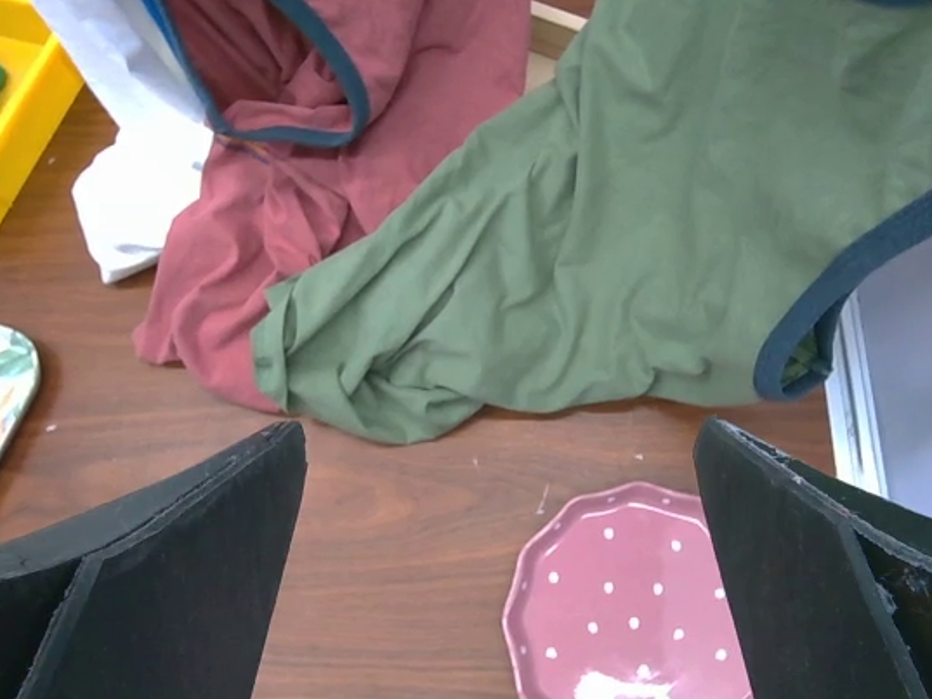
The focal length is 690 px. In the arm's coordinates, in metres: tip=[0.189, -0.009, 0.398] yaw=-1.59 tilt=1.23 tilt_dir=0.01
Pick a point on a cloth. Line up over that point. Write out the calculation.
Cloth: pixel (774, 106)
Where the gripper would land: (544, 550)
Gap right in the image ≈ 0.136 m
Gap up in the image ≈ 0.222 m
Image right, in the arm's axes = (cos(yaw), sin(yaw)) = (cos(-1.59), sin(-1.59)) = (-0.019, -1.000)
Image up, in the arm's axes = (-sin(yaw), cos(yaw)) = (1.000, -0.019)
Move = gap right × image right + gap up × image up = 0.136 × (-0.019, -1.000) + 0.222 × (1.000, -0.019) = (0.219, -0.140) m
New position = tip + move = (0.189, -0.009) + (0.219, -0.140) = (0.408, -0.149) m
Distance to move = √(0.219² + (-0.140)²) = 0.260 m
Lined up before the move (within 0.02 m)? 0.260 ≥ 0.02, so no
